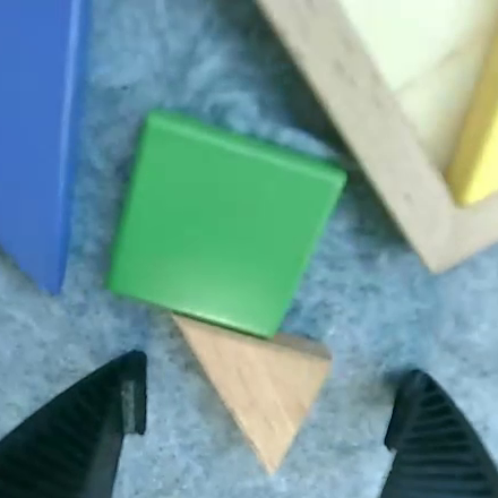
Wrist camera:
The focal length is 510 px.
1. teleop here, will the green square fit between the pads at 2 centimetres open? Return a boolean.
False
